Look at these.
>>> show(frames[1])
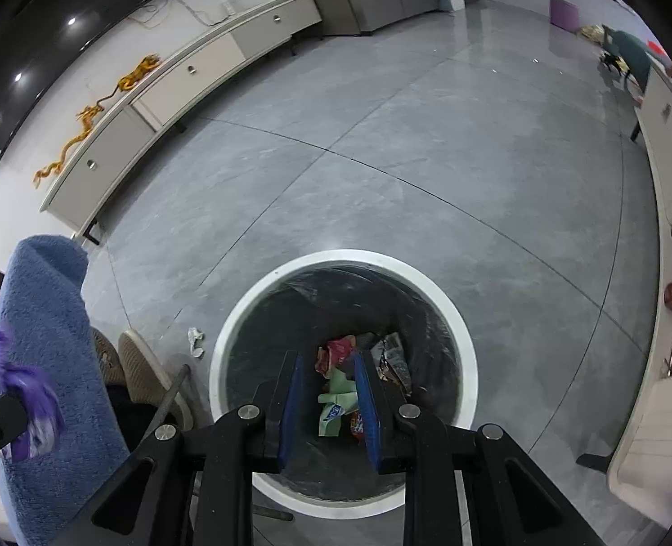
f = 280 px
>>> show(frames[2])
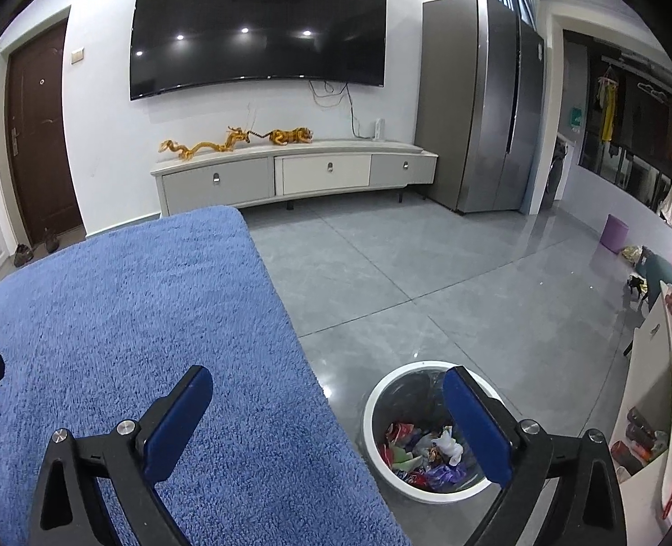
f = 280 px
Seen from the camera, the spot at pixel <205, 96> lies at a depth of 1.205 m.
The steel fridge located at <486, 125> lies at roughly 1.456 m from the camera.
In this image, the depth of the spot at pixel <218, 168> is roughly 1.229 m.
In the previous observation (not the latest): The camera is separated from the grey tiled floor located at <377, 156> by 0.695 m.
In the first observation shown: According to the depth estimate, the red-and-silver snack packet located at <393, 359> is 0.339 m from the camera.
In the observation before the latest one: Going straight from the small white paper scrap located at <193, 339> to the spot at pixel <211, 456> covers 0.636 m.
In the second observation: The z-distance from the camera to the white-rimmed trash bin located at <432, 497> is 0.248 m.
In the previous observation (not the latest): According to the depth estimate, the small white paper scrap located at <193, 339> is 0.596 m from the camera.
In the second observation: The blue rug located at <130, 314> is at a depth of 0.218 m.
